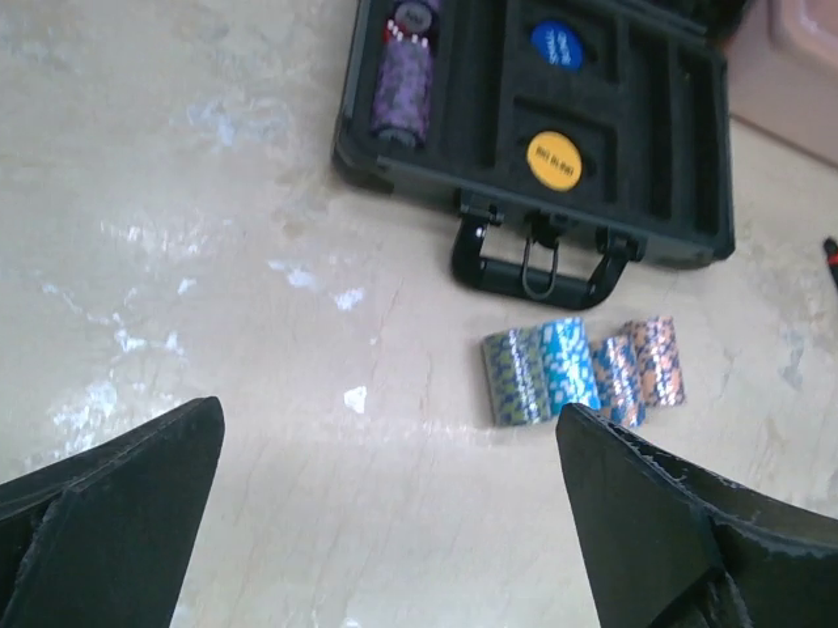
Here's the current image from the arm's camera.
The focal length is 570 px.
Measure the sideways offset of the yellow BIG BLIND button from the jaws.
right by 4.5 inches

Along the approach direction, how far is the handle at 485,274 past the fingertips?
8.7 inches

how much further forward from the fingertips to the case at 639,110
14.8 inches

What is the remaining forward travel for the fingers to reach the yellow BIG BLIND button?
12.0 inches

